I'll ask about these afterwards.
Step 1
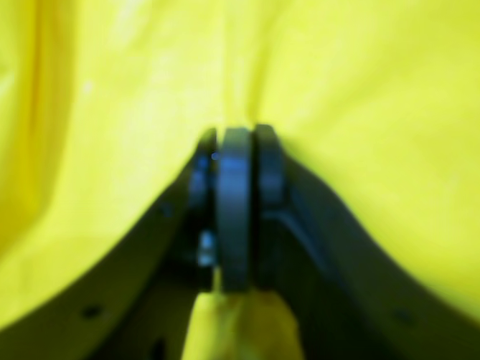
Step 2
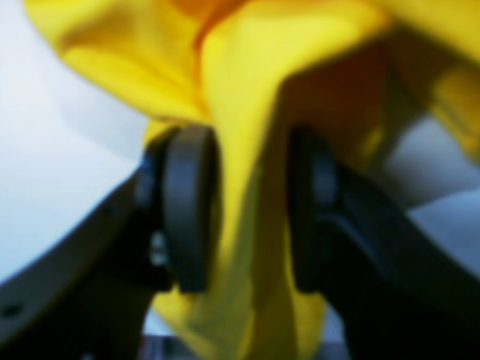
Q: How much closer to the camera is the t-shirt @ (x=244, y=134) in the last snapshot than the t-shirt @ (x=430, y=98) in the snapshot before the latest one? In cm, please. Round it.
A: 4
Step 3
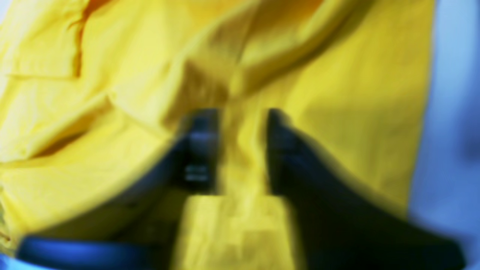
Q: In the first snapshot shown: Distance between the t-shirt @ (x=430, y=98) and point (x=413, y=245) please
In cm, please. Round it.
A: 5
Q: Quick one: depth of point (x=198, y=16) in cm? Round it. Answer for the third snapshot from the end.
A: 15
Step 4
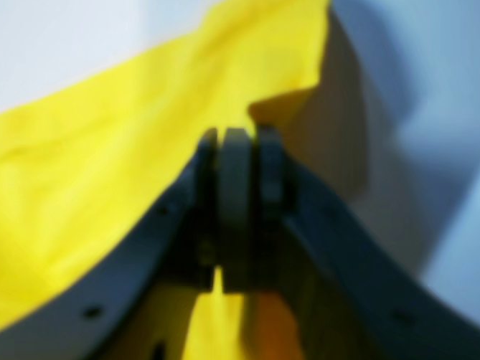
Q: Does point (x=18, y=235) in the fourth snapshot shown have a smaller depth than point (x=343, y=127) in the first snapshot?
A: Nope
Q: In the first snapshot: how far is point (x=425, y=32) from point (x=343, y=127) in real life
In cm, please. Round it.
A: 4
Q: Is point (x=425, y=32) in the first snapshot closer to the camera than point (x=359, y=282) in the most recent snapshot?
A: Nope
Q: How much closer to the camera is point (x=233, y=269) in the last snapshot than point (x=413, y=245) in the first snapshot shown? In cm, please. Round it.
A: 3
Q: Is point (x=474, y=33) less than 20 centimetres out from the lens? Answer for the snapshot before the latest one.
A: Yep
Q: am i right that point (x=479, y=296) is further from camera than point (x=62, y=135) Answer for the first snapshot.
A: Nope
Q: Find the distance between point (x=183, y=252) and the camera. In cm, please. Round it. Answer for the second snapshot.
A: 9
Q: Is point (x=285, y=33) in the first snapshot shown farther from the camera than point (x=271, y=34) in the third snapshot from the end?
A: Yep
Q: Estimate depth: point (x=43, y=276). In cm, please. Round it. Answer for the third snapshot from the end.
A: 7
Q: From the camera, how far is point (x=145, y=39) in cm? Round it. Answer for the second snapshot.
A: 10
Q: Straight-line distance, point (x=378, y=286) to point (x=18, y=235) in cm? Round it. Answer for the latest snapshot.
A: 16
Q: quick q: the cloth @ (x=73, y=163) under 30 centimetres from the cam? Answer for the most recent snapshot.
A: Yep
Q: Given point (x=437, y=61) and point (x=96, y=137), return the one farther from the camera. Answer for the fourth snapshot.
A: point (x=96, y=137)
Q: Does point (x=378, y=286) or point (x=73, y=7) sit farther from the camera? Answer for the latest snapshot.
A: point (x=73, y=7)
